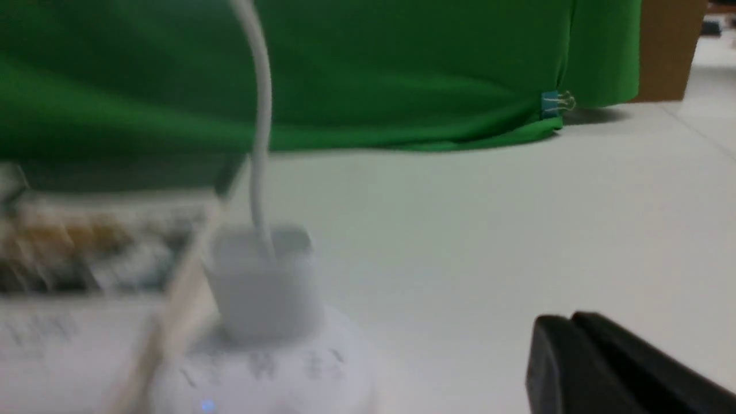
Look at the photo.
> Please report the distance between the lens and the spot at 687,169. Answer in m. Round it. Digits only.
0.53
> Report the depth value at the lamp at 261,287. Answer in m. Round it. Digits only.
0.32
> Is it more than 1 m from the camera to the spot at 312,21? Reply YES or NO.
NO
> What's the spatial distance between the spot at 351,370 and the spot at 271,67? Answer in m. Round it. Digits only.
0.39
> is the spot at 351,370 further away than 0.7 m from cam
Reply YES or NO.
NO
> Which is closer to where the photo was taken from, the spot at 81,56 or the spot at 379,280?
spot at 379,280
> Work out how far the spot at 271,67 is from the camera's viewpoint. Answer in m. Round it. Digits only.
0.59
